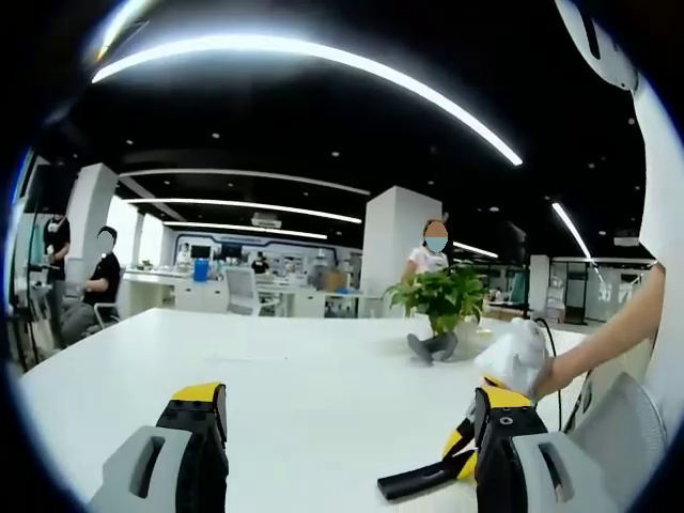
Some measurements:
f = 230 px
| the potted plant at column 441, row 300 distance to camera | 0.694 m |
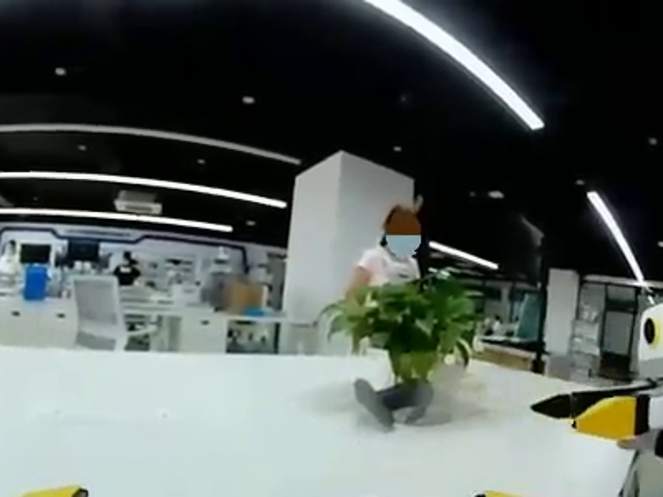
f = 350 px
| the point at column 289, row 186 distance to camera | 4.812 m |
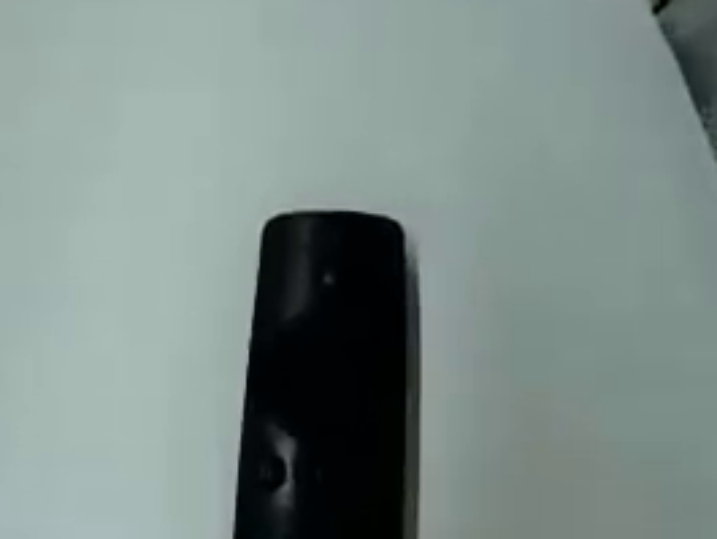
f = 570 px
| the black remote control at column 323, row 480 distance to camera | 0.112 m |
